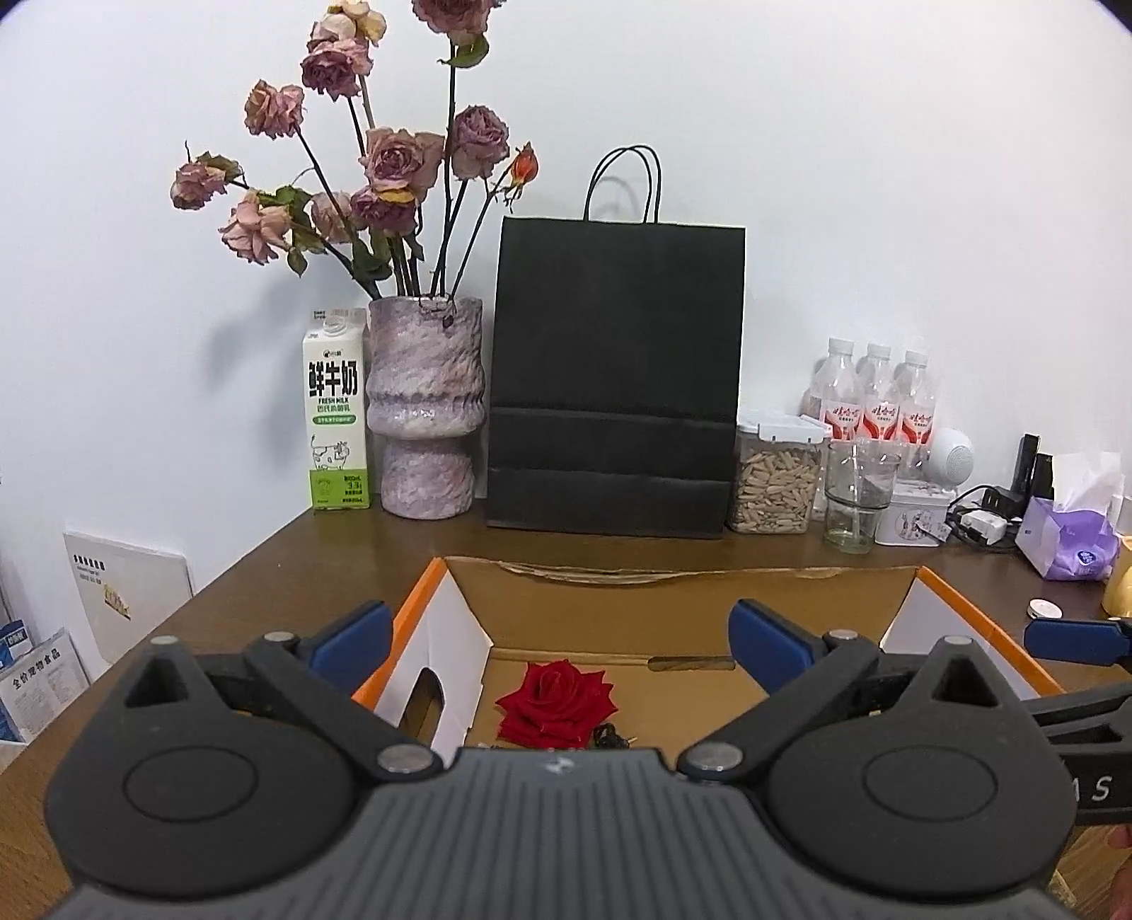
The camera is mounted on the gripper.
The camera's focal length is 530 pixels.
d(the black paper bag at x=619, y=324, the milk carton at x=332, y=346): 31.6 centimeters
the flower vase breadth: 12.6 centimeters
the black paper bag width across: 24.9 centimeters
